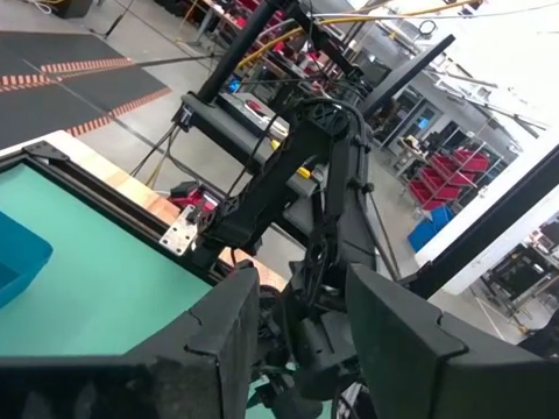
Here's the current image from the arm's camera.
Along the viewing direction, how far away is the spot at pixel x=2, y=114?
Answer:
It's roughly 2006 millimeters from the lens.
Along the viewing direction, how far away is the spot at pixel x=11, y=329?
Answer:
It's roughly 436 millimeters from the lens.
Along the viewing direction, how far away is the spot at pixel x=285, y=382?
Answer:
It's roughly 432 millimeters from the lens.
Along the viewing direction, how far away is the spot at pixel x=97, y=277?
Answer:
It's roughly 573 millimeters from the lens.
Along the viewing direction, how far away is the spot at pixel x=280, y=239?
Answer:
It's roughly 2826 millimeters from the lens.
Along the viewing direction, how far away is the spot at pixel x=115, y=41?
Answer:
It's roughly 3901 millimeters from the lens.
